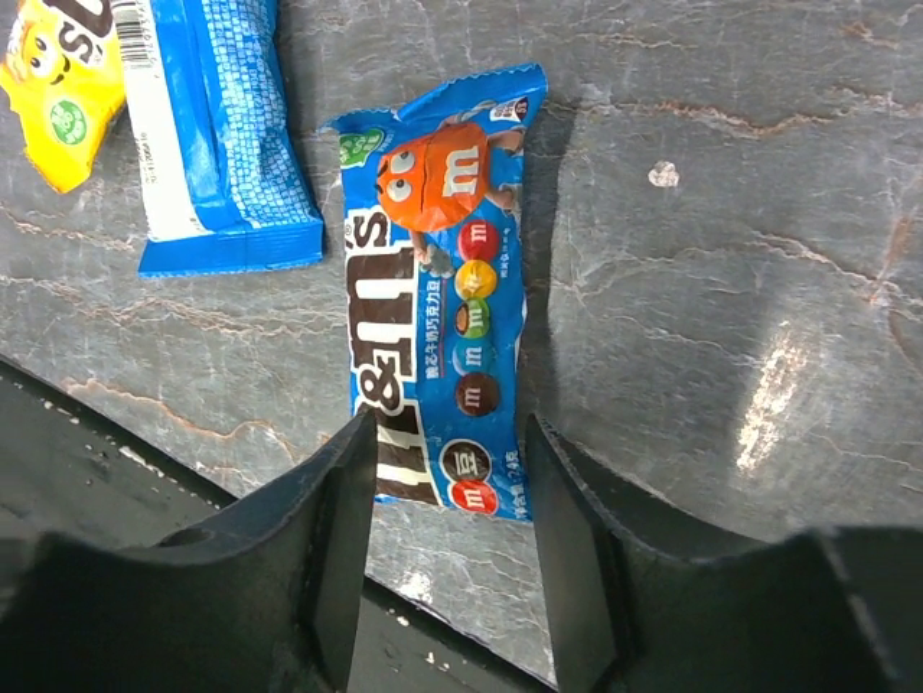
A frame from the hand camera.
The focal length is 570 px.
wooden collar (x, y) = no wooden collar in this image
blue bag position in the image = [440, 303]
